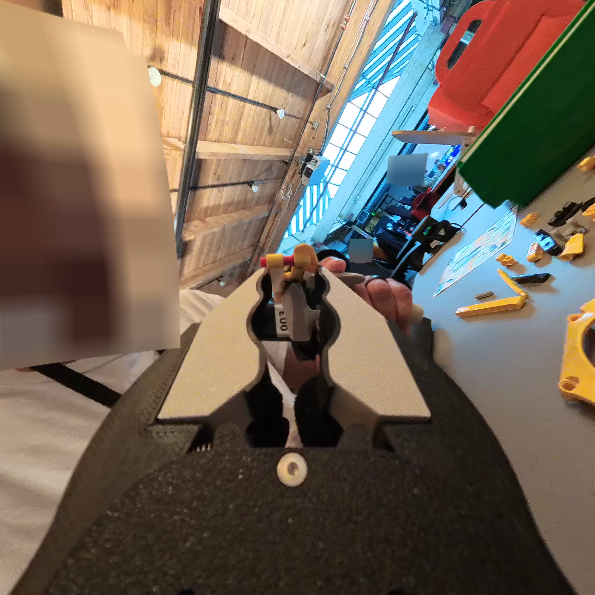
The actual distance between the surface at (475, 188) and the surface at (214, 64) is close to 361.7 centimeters.
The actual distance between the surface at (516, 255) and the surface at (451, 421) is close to 30.4 centimeters.
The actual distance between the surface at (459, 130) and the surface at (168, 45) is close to 287.8 centimeters.
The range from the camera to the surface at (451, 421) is 6.2 centimeters.
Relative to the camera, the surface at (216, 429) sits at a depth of 6.3 centimeters.
